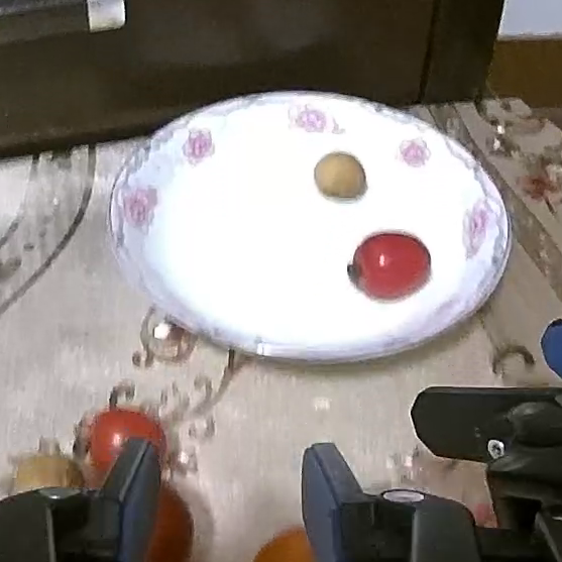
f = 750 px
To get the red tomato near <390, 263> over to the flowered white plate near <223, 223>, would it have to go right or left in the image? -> left
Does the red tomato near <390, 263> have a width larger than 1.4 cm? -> yes
